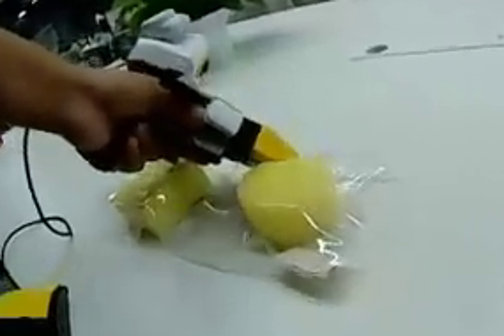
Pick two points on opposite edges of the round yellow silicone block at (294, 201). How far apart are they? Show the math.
Actual size ~ 7.4 cm
Endpoints: (244, 214), (337, 191)
Size in pixels = sqrt((337 - 244)**2 + (214 - 191)**2) = 96 px
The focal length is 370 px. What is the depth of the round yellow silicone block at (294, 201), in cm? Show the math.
Depth = focal length * actual size / size in pixels = 370 * 7.4 / 96 = 28.5 cm
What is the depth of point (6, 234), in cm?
45.7
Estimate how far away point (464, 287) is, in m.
0.20
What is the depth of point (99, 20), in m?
5.07
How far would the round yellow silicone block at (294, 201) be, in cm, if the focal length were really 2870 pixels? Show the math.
Depth = focal length * actual size / size in pixels = 2870 * 7.4 / 96 = 221.2 cm
